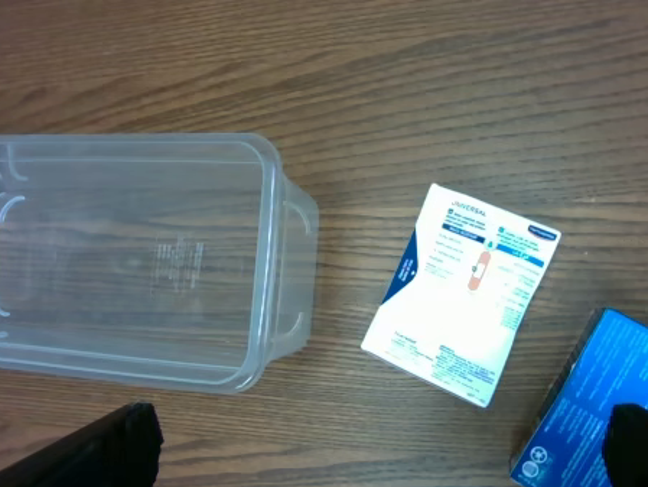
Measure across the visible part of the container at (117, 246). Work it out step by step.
Actual size ≈ 13.4 cm
Edge pixels: (117, 136), (117, 380)
Size in the image = 380 - 136 = 244 px
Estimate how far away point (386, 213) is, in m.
0.32
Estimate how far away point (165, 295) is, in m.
0.35
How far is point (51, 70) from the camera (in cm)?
40.2
